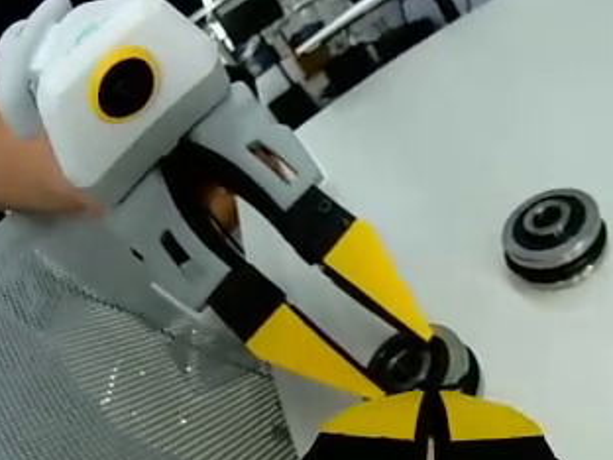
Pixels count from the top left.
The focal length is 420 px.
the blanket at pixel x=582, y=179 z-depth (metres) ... no blanket in view
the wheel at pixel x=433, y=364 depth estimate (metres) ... 0.13
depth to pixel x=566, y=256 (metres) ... 0.13
